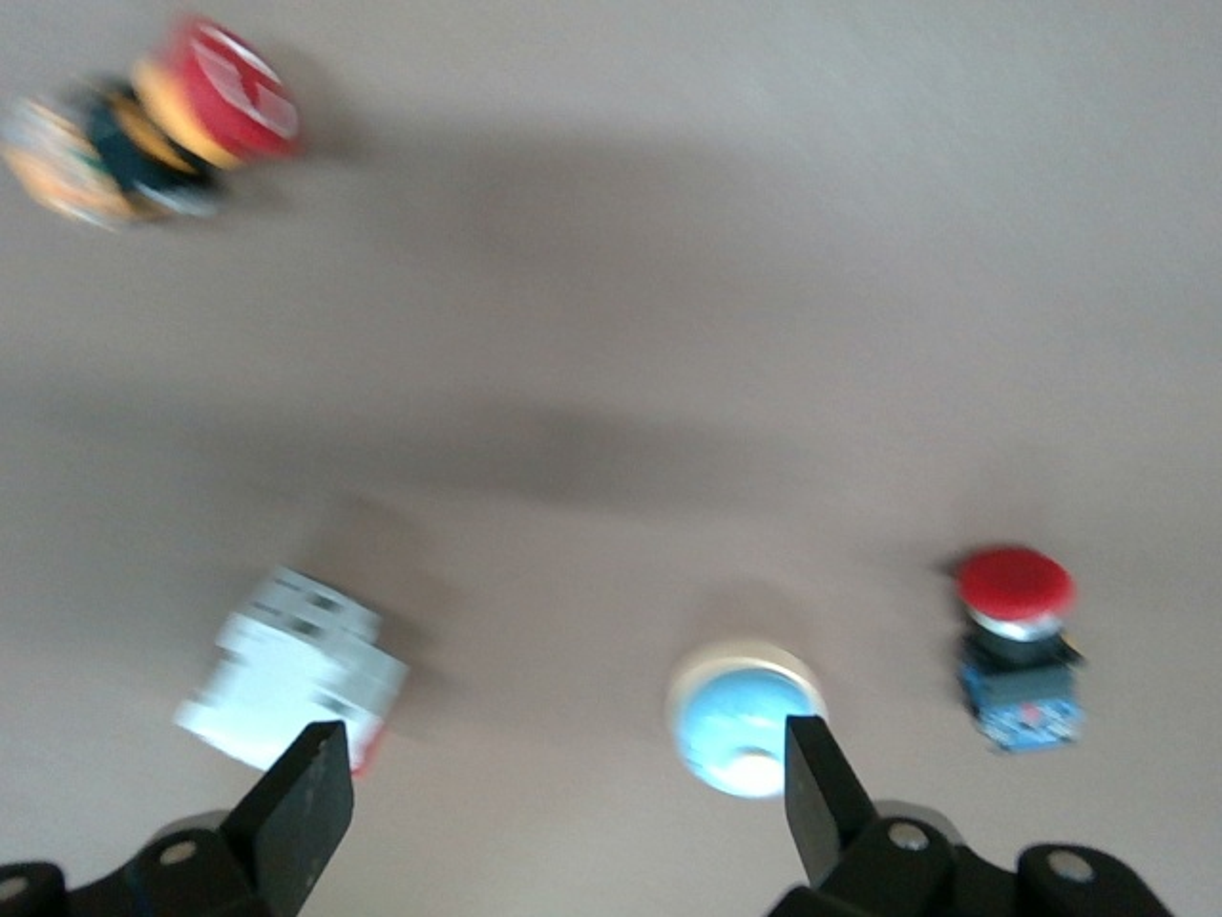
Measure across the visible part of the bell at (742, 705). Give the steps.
True size ≈ 6.2 cm
Endpoints: (700, 781), (776, 648)
Size in pixels = √((776 - 700)² + (781 - 648)²) = 153 px
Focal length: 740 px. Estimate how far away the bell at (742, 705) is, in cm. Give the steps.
Distance from the camera = focal length · true size / size in pixels = 740 · 6.2 / 153 = 30.0 cm
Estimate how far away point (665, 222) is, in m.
0.25
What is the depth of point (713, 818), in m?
0.36
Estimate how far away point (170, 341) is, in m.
0.28
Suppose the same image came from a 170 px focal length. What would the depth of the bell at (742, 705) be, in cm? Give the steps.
Distance from the camera = focal length · true size / size in pixels = 170 · 6.2 / 153 = 6.9 cm
